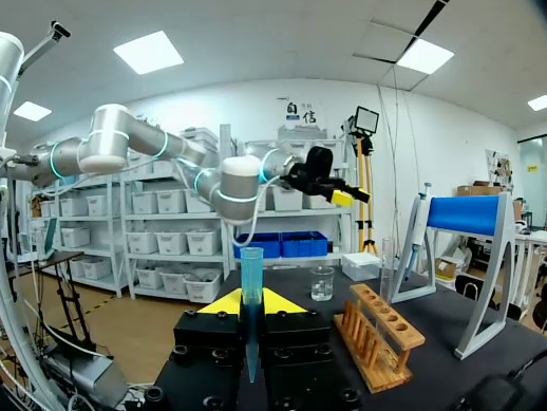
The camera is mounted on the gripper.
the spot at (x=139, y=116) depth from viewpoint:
100.5 inches
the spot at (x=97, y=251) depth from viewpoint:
78.4 inches
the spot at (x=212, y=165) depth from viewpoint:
86.5 inches
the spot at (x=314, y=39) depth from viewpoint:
70.4 inches
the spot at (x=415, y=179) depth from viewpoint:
101.7 inches
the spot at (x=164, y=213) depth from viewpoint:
80.6 inches
